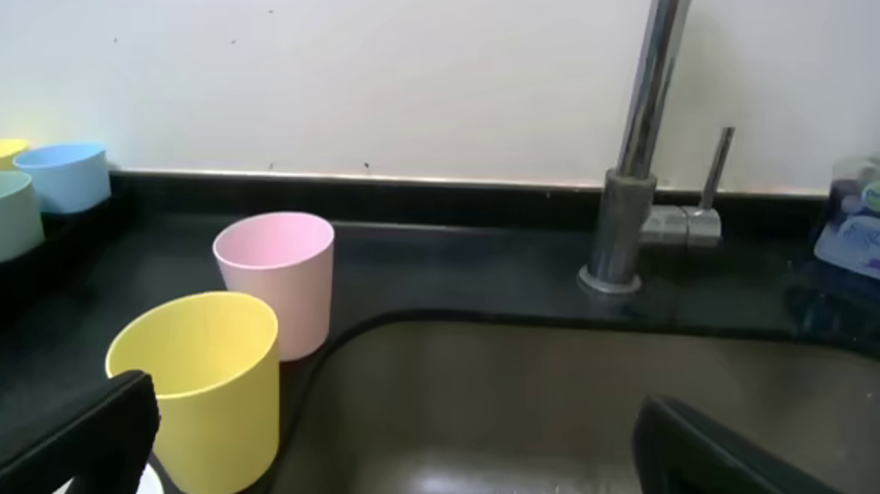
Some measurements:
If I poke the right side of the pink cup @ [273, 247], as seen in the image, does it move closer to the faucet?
No.
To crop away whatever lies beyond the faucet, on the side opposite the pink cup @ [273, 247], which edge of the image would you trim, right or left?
Right.
